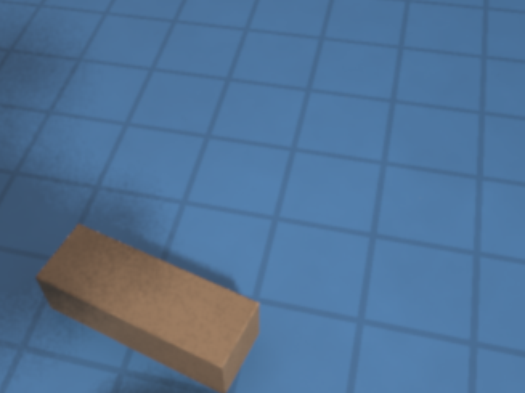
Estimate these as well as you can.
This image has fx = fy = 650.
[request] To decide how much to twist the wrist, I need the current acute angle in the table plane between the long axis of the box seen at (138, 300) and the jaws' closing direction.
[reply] 29°
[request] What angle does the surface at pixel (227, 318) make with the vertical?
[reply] 90°
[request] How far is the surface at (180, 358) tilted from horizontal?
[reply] 90°
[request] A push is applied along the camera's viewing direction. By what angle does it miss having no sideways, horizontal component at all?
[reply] 39°
